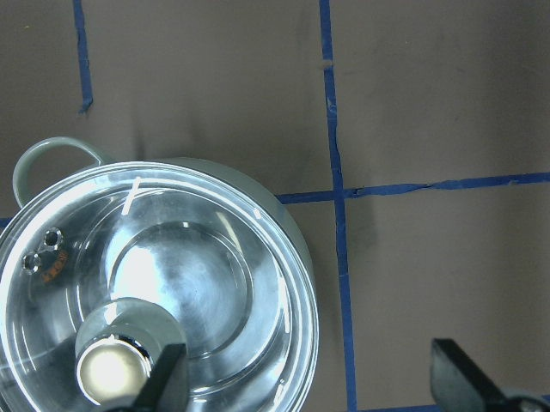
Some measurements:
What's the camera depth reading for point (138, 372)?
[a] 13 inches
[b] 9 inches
b
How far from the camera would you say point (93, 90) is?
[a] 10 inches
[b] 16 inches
b
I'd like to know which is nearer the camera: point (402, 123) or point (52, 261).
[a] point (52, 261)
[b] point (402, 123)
a
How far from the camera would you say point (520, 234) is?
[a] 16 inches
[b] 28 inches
a
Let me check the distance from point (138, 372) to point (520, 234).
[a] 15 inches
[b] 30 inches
a
